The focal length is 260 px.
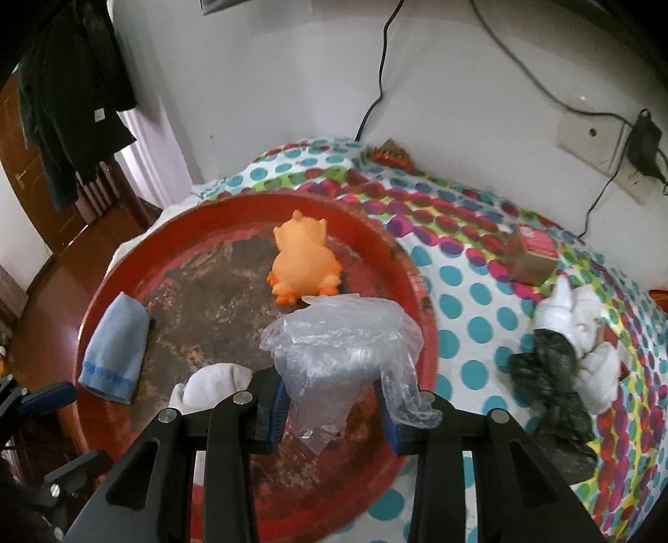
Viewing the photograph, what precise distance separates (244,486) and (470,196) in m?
0.374

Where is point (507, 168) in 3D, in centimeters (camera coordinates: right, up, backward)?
(23.9, 15.7, -26.8)

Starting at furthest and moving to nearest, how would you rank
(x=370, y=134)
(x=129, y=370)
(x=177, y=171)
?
(x=177, y=171)
(x=370, y=134)
(x=129, y=370)

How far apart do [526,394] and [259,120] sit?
2.000 feet

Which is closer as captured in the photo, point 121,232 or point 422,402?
point 422,402

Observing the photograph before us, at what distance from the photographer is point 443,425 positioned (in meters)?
0.063

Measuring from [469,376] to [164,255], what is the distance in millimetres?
337

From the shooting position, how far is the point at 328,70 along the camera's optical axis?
0.300 m

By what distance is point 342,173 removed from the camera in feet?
1.040

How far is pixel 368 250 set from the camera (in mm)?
226

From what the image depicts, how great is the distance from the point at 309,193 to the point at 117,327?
0.230m

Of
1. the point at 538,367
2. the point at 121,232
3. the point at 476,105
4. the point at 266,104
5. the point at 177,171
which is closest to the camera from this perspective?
the point at 538,367

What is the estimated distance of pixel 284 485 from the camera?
0.128 meters

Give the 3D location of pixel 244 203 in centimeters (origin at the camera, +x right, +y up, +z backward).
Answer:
(-10.1, 9.1, -27.1)

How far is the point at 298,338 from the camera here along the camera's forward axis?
88mm

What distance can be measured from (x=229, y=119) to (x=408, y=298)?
0.586 m

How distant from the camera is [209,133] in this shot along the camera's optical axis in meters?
0.561

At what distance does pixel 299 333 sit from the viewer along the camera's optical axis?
89 mm

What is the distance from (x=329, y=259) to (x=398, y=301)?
2.47 inches

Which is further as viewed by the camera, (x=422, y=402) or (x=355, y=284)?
(x=355, y=284)

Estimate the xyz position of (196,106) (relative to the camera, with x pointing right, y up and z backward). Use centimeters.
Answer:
(-37.1, 48.0, -50.0)

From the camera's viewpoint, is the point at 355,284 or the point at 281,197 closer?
the point at 355,284

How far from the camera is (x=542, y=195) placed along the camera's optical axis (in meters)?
0.255
